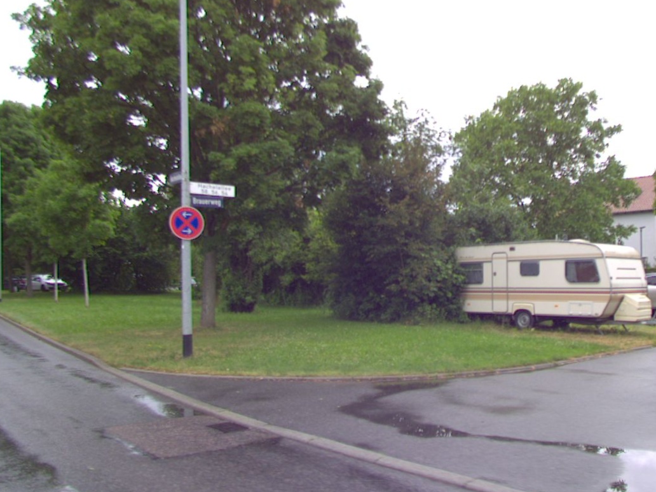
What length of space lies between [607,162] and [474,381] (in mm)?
23005

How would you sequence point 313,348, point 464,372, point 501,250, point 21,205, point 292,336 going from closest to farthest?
point 464,372 < point 313,348 < point 292,336 < point 501,250 < point 21,205

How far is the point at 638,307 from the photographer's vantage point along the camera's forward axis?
14.9m

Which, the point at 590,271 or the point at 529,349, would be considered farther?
the point at 590,271

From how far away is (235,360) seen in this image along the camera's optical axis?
11.6m

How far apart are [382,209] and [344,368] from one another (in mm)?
9975

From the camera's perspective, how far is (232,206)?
1429 cm

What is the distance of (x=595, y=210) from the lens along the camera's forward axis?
1065 inches

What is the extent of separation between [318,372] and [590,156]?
2318 centimetres

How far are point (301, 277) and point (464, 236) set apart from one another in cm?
1758

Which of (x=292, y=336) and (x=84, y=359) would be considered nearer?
(x=84, y=359)

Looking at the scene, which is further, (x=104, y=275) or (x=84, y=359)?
(x=104, y=275)

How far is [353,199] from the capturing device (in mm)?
18818

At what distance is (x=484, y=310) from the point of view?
58.9 feet

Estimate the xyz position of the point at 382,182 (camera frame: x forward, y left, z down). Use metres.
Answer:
(18.71, -1.64, -1.80)

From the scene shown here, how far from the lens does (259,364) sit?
10.9 meters

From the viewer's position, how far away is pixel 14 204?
1589 inches

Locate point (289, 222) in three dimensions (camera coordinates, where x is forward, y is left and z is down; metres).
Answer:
(16.13, 0.91, -0.55)

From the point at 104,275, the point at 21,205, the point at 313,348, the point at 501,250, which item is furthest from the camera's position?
the point at 104,275

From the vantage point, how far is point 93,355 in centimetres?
1346

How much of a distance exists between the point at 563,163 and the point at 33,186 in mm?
27384

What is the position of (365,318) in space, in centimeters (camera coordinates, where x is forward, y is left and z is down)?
(1910, -118, 211)

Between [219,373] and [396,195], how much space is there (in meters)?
9.12
